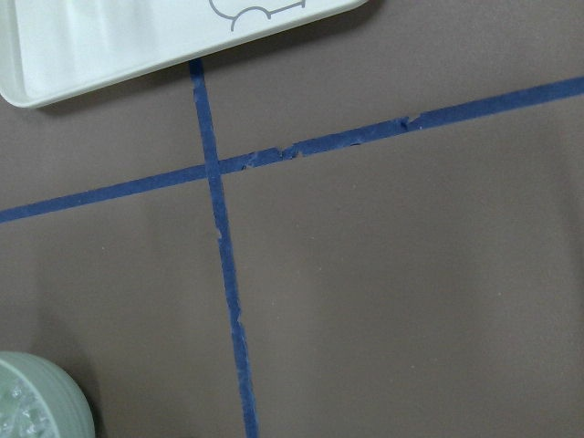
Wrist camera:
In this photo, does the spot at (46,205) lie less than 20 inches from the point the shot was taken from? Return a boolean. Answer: true
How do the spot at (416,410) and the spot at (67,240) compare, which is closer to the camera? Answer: the spot at (416,410)
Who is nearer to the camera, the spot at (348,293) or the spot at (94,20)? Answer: the spot at (348,293)
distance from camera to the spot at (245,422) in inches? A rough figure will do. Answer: 11 inches
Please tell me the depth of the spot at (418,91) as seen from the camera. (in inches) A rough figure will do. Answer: 10 inches
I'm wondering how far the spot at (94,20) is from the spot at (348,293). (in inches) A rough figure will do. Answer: 11 inches
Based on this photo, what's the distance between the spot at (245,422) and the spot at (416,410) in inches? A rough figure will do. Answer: 4 inches
